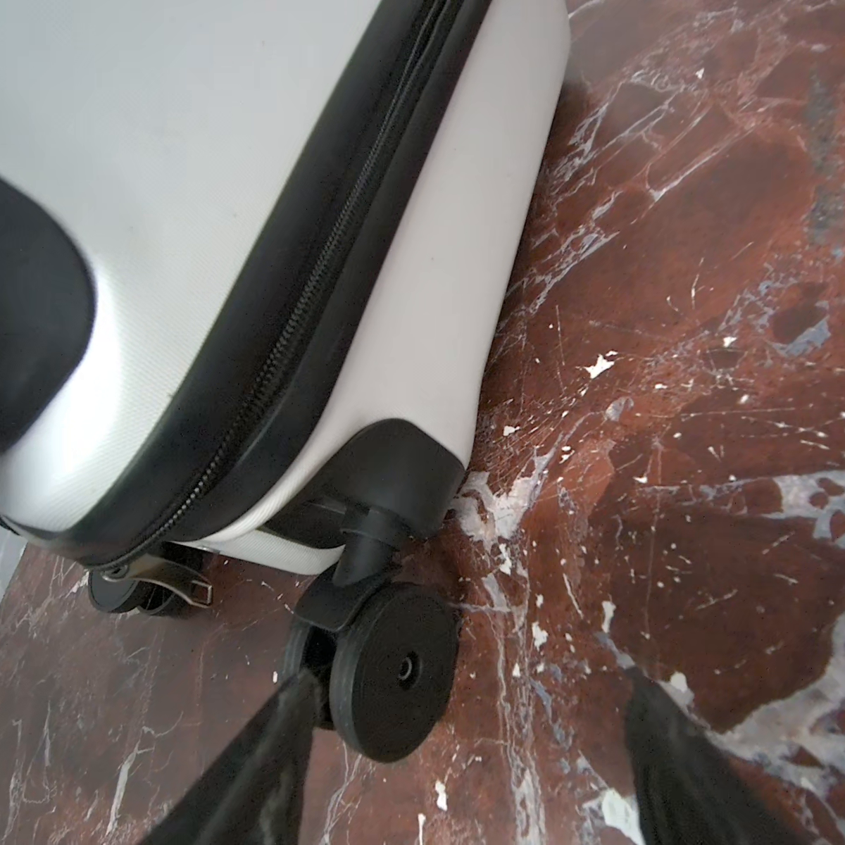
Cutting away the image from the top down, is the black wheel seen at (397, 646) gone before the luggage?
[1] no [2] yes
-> [1]
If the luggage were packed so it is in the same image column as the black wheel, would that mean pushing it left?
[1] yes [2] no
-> [2]
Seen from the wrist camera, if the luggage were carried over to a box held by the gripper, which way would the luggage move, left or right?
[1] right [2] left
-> [1]
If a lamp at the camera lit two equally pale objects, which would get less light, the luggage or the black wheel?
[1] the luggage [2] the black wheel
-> [2]
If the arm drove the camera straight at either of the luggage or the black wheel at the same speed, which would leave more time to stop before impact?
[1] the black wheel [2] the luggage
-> [1]
